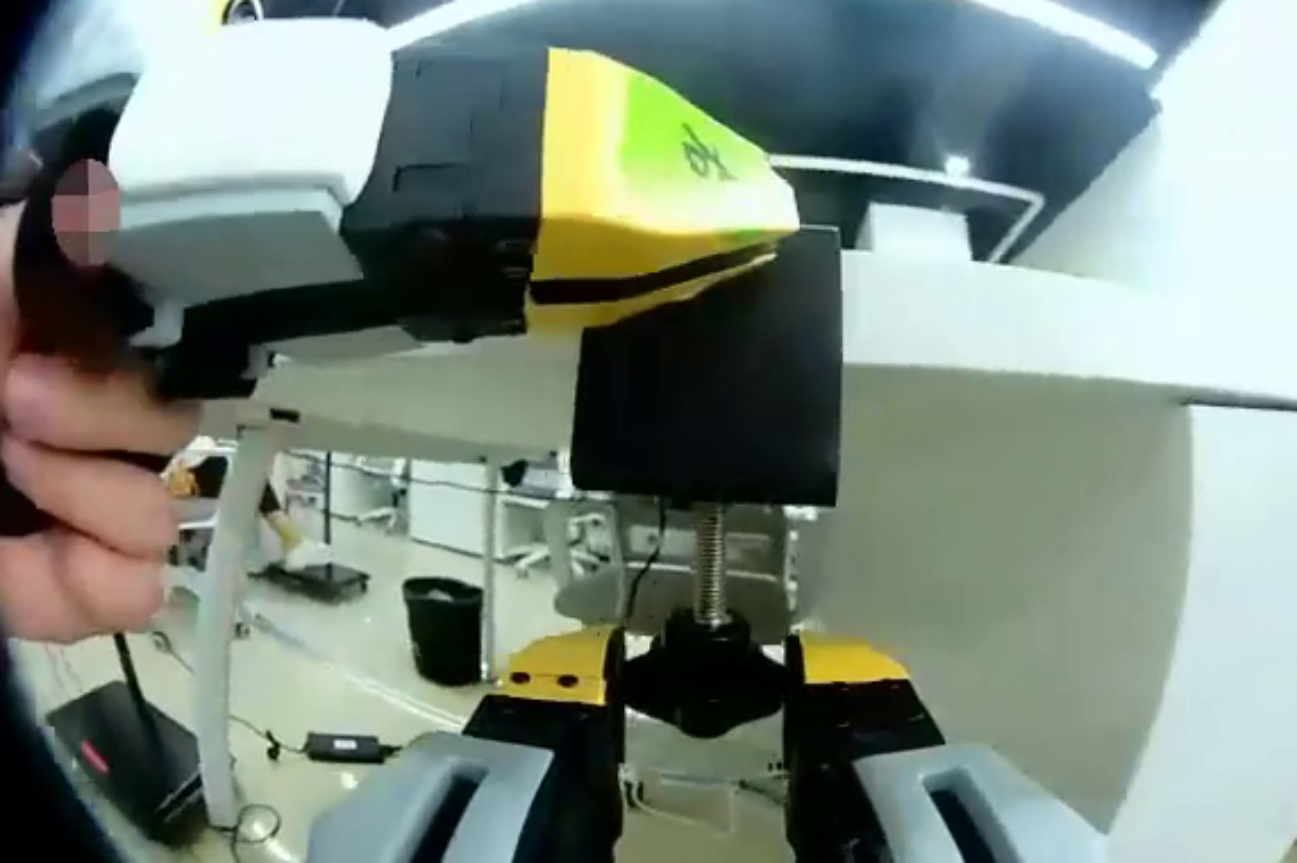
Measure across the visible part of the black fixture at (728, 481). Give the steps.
Real size ≈ 4.7 cm
Edges: (574, 475), (837, 486)
Size in pixels = sqrt((837 - 574)^2 + (486 - 475)^2) = 263 px
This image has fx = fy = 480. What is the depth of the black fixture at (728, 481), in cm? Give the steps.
Depth = focal length * real size / size in pixels = 480 * 4.7 / 263 = 8.6 cm
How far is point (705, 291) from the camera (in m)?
0.085
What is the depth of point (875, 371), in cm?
8.9
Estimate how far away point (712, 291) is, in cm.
8.6
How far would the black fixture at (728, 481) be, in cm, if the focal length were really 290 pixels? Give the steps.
Depth = focal length * real size / size in pixels = 290 * 4.7 / 263 = 5.2 cm
